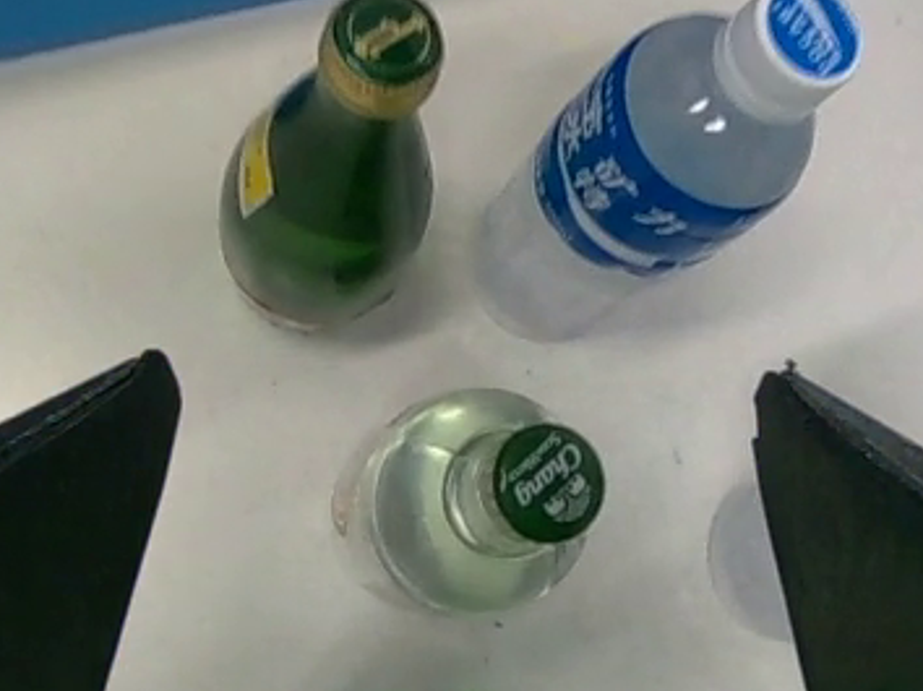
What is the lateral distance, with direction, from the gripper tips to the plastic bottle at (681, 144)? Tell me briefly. 5.1 cm to the right or so.
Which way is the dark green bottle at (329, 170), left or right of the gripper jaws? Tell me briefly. Going by the photo, left.
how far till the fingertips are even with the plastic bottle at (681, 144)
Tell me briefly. 11.2 cm from the fingertips.
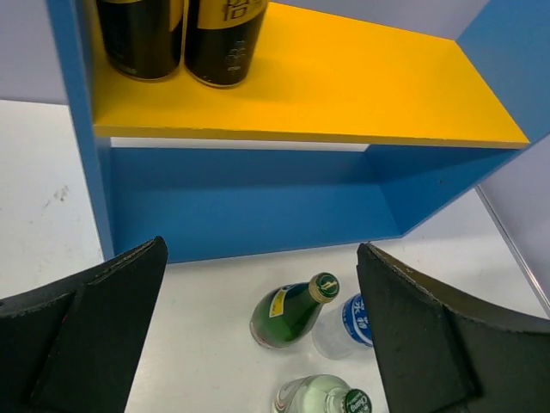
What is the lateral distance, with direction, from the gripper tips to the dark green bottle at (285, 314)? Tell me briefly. 1.8 cm to the right or so.
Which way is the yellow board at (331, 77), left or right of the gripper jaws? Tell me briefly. Going by the photo, right.
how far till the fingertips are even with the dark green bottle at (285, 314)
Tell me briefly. 6.3 cm from the fingertips.
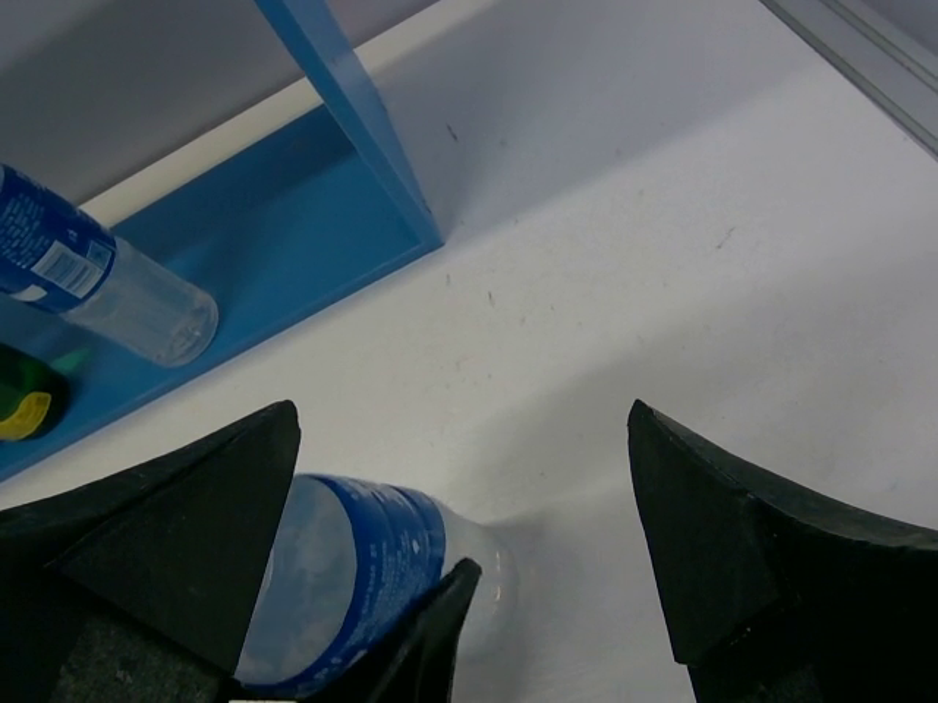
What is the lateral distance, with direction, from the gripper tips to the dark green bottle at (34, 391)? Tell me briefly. 32.6 cm to the left or so.
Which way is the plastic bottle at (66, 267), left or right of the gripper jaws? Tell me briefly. Going by the photo, left.
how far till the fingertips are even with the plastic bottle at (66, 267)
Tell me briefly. 16.2 cm from the fingertips.
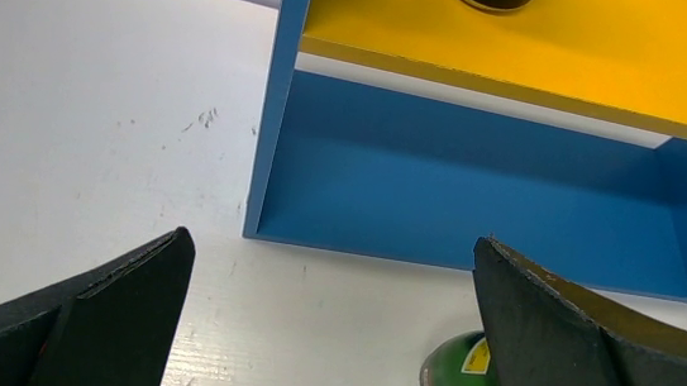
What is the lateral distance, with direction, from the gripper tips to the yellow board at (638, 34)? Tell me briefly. 17.5 cm to the right or so.
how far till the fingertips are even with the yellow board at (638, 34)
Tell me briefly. 17.7 cm from the fingertips.
